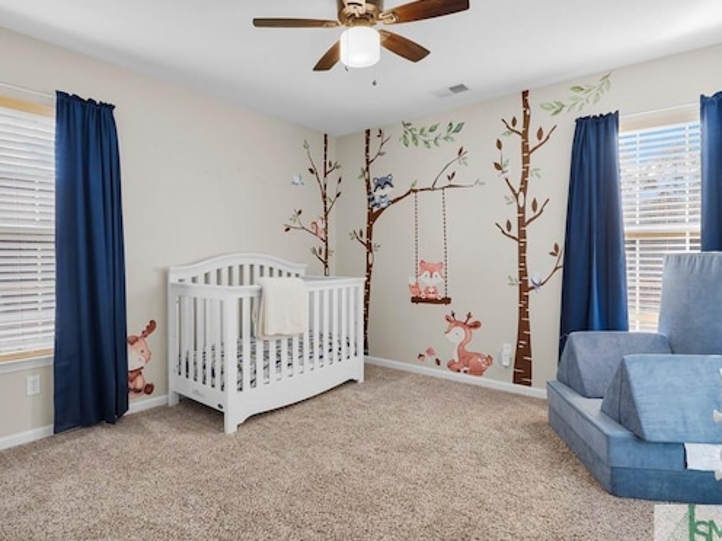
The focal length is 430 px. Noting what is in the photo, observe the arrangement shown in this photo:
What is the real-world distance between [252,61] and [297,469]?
2415mm

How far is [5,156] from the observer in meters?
2.23

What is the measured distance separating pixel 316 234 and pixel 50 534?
3.09 meters

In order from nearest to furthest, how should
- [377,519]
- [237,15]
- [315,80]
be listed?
[377,519] → [237,15] → [315,80]

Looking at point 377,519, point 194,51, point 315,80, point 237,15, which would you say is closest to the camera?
point 377,519

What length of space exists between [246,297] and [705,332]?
2483 mm

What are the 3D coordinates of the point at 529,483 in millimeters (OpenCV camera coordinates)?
(761, 971, 2028)

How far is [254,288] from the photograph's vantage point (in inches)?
106

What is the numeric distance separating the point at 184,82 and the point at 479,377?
3216 mm

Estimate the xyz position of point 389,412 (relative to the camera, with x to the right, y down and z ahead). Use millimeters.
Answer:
(183, 948, 2908)

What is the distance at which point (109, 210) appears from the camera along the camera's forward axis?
8.38ft

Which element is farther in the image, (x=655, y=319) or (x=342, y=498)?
(x=655, y=319)

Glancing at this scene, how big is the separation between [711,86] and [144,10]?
3230 millimetres

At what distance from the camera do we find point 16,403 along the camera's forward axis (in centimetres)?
229

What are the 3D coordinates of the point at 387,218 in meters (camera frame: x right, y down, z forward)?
(0.25, -0.50, 4.07)

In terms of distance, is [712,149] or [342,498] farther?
[712,149]

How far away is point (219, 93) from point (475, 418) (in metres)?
2.98

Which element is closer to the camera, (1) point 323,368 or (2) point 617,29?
(2) point 617,29

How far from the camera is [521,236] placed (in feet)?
11.0

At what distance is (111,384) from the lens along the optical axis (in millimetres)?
2550

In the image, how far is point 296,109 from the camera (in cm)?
359

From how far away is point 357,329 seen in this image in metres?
3.57

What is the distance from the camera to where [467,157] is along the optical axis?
357 cm
